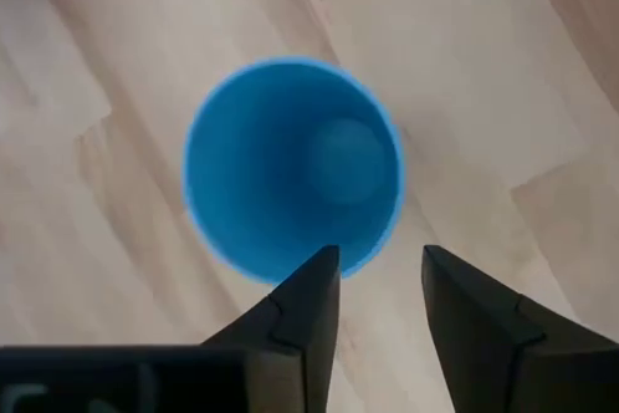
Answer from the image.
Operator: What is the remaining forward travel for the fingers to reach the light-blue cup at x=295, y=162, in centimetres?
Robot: 12.5 cm in the pointing direction.
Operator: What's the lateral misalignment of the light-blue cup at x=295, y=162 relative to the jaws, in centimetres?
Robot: Should be 4.1 cm left.
